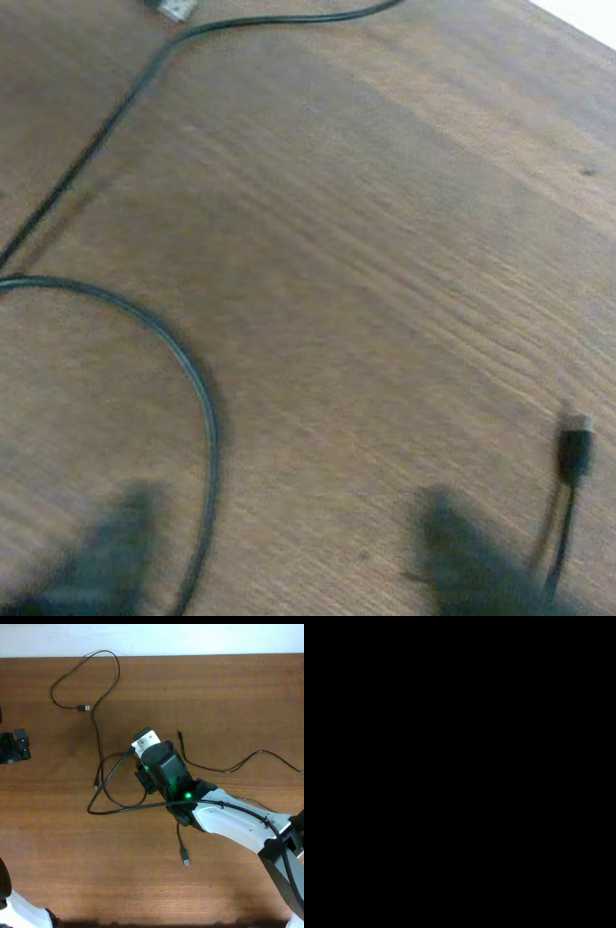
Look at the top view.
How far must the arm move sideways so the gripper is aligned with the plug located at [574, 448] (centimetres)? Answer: right: 10.6 centimetres
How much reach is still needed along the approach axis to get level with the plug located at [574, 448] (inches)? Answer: 3.9 inches
